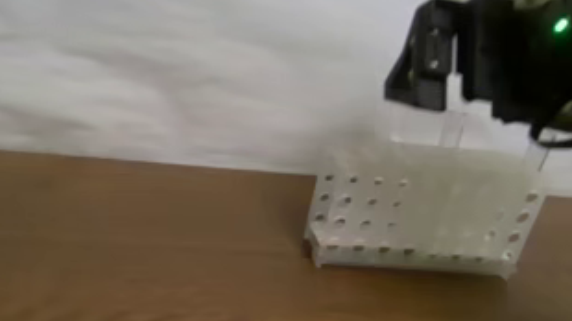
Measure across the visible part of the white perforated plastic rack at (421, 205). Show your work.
Real size ~ 18.6 cm
Edges: (317, 183), (543, 199)
Size in pixels = sqrt((543 - 317)**2 + (199 - 183)**2) = 227 px
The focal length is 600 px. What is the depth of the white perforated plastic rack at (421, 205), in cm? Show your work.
Distance from the camera = focal length * real size / size in pixels = 600 * 18.6 / 227 = 49.2 cm
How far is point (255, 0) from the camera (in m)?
0.559
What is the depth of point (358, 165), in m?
0.459
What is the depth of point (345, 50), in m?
0.592
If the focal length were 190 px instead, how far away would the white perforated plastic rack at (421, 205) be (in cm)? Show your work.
Distance from the camera = focal length * real size / size in pixels = 190 * 18.6 / 227 = 15.6 cm
